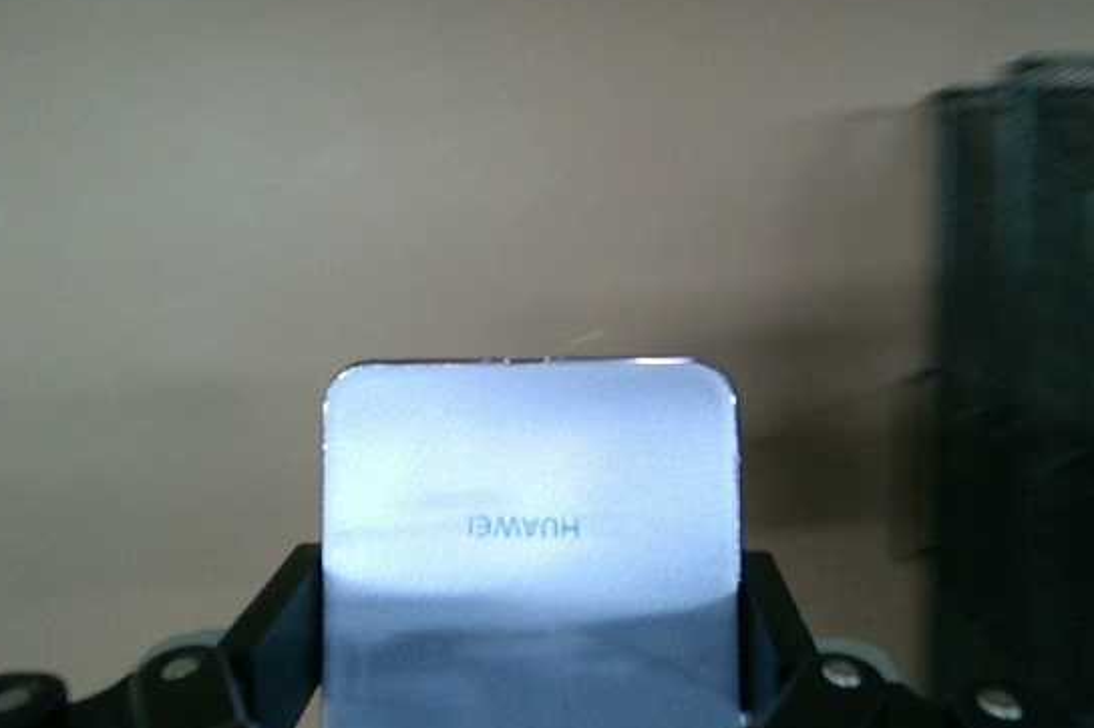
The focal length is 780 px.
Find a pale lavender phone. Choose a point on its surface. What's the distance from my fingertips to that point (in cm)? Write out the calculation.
Where the fingertips would meet: pixel (541, 578), depth ≈ 16.4 cm
Pale lavender phone: pixel (531, 517), depth ≈ 14.3 cm
Ahead = object depth − fingertip depth = 14.3 − 16.4 = -2.1 cm
Right of the fingertips ≈ 0.0 cm
Down from the fingertips ≈ -1.9 cm
Distance = √(ahead² + right² + down²) = √((-2.1)² + 0.0² + (-1.9)²) = 2.8 cm
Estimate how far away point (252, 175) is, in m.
0.358
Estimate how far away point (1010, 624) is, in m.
0.303
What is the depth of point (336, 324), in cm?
36.4
